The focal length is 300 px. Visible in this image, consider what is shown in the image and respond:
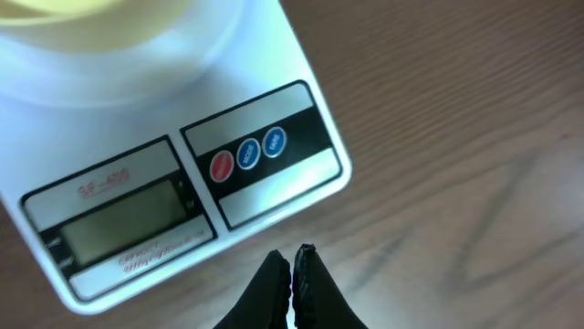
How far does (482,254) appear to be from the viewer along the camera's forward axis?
0.623 feet

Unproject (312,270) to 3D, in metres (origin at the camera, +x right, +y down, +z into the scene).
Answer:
(0.005, 0.028, 0.079)

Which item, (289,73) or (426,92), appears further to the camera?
(426,92)

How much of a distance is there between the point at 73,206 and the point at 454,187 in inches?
8.28

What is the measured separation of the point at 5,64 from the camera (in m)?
0.115

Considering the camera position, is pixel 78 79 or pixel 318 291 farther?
pixel 78 79

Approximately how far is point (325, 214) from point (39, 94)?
5.70 inches

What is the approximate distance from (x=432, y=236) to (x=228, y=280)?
0.126m

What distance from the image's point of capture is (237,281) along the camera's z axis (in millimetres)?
161

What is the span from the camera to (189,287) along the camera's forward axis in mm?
156

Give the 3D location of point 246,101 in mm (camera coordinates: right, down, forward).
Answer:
(-24, -31, 147)

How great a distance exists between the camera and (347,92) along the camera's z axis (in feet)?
0.593

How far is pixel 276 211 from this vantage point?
0.502 ft

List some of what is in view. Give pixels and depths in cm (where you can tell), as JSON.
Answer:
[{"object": "bowl", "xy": [91, 22]}, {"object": "scale", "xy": [265, 194], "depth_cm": 15.1}]

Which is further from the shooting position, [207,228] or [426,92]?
[426,92]

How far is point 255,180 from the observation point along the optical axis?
0.150 metres

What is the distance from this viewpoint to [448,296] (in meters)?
0.183

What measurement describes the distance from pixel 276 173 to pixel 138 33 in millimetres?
86
